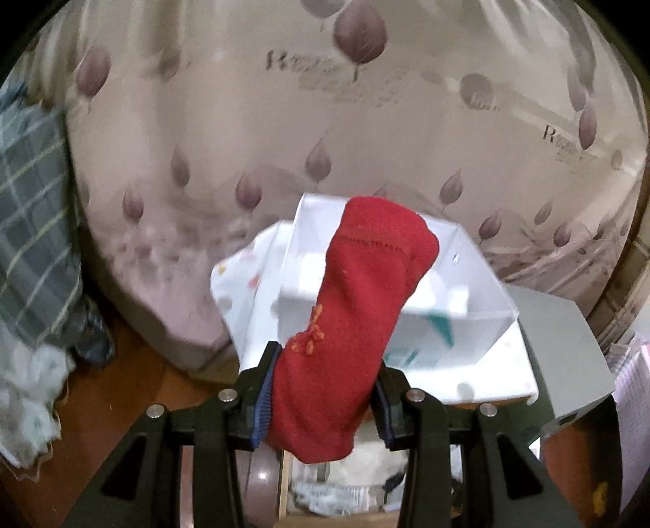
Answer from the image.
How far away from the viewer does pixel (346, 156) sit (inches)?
Approx. 17.7 in
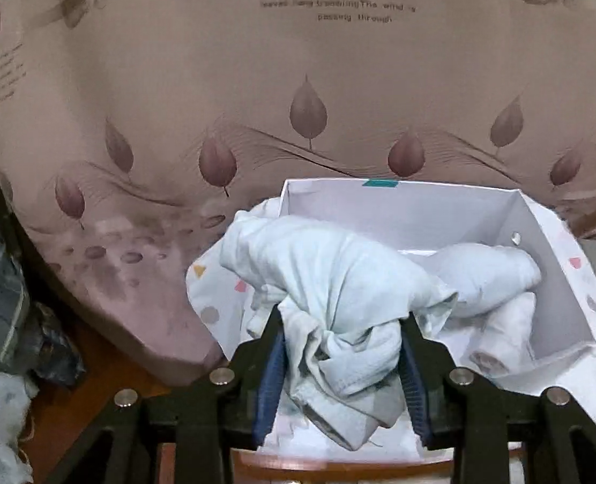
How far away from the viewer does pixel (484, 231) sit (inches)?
Approx. 15.5 in
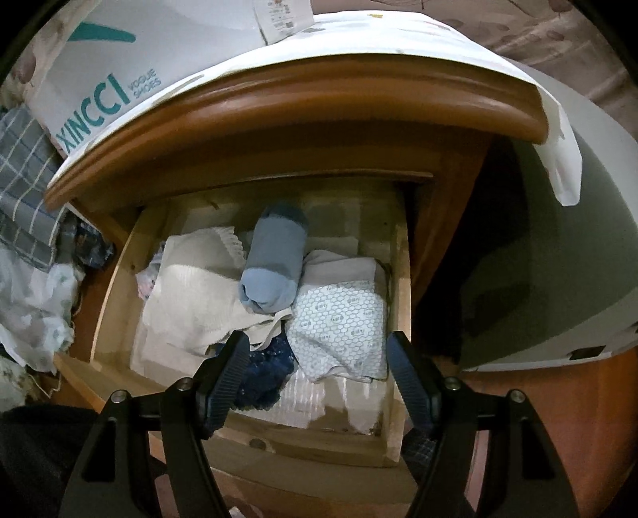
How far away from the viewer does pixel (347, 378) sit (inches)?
Approx. 8.6 in
